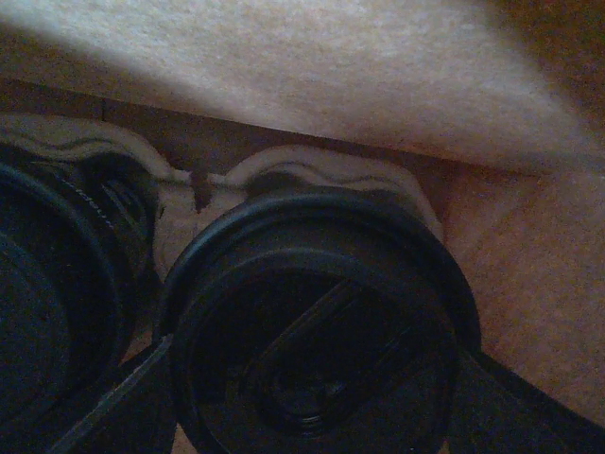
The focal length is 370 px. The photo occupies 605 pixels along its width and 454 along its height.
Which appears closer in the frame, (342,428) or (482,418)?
(482,418)

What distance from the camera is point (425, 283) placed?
0.294ft

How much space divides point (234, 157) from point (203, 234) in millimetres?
105

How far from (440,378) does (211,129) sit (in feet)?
0.519

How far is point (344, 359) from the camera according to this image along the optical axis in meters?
0.088

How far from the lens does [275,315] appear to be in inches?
3.47

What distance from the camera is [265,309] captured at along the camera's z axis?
8.8cm

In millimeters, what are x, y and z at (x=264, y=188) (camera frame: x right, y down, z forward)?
(-19, -21, 200)

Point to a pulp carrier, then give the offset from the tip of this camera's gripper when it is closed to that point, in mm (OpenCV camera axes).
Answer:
[312, 166], offset (5, -66, 102)

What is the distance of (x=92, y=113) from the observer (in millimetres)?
186

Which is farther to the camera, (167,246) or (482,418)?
(167,246)

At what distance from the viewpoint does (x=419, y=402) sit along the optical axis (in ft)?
0.280

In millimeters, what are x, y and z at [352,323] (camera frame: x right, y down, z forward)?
(13, 22, 87)

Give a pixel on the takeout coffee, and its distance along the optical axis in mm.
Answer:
(322, 332), 88 mm

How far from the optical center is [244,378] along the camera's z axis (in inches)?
3.51

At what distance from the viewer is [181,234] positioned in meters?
0.205

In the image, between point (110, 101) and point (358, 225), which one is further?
point (110, 101)

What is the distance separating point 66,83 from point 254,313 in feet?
0.526

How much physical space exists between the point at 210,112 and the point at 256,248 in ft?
0.372
